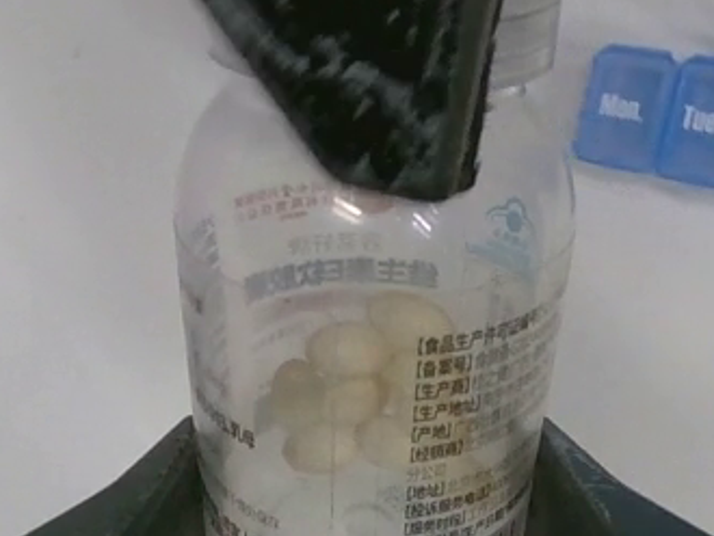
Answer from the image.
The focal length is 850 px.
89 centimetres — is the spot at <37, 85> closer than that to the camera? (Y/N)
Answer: Y.
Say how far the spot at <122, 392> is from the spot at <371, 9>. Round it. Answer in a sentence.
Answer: A string stretched from the spot at <122, 392> to the spot at <371, 9> would measure 42 centimetres.
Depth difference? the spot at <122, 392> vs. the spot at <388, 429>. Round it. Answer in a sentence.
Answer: Relative to the camera, the spot at <122, 392> is deeper than the spot at <388, 429> by 36 centimetres.
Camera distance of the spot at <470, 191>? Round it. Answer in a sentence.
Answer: From where the picture was taken, the spot at <470, 191> is about 9 centimetres away.
